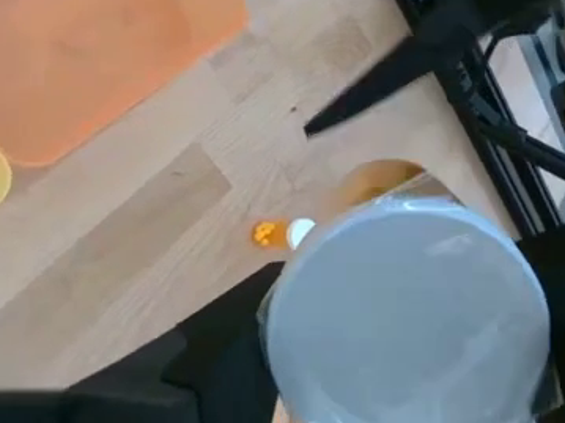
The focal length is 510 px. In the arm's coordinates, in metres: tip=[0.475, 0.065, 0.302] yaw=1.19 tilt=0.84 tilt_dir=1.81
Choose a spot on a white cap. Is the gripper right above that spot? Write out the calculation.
White cap: at (403, 327)
Where the gripper would land: (57, 261)
Offset right in the picture ~ -0.021 m, ignoring height (the point only appears right of the landing spot because of the viewpoint)
Offset up in the picture ~ -0.004 m
Picture right, in the arm's axes = (cos(yaw), sin(yaw)) = (cos(1.19), sin(1.19)) = (0.372, 0.928)
Picture up, in the arm's axes = (-sin(yaw), cos(yaw)) = (-0.928, 0.372)
Move = offset right * picture right + offset up * picture up = -0.021 * (0.372, 0.928) + (-0.004) * (-0.928, 0.372) = (-0.004, -0.021) m
New position = tip + move = (0.475, 0.065) + (-0.004, -0.021) = (0.471, 0.044) m
Length of the move = sqrt((-0.004)**2 + (-0.021)**2) = 0.021 m
Lined up (within 0.02 m)? 0.021 >= 0.02, so no
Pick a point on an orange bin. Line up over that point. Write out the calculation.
Orange bin: at (79, 19)
Where the gripper would land: (57, 261)
Offset right in the picture ~ 0.003 m
Offset up in the picture ~ 0.164 m
Picture right, in the arm's axes = (cos(yaw), sin(yaw)) = (cos(1.19), sin(1.19)) = (0.372, 0.928)
Picture up, in the arm's axes = (-sin(yaw), cos(yaw)) = (-0.928, 0.372)
Move = offset right * picture right + offset up * picture up = 0.003 * (0.372, 0.928) + 0.164 * (-0.928, 0.372) = (-0.151, 0.064) m
New position = tip + move = (0.475, 0.065) + (-0.151, 0.064) = (0.324, 0.129) m
Length of the move = sqrt((-0.151)**2 + 0.064**2) = 0.164 m
Lined up already (within 0.02 m)? 0.164 >= 0.02, so no
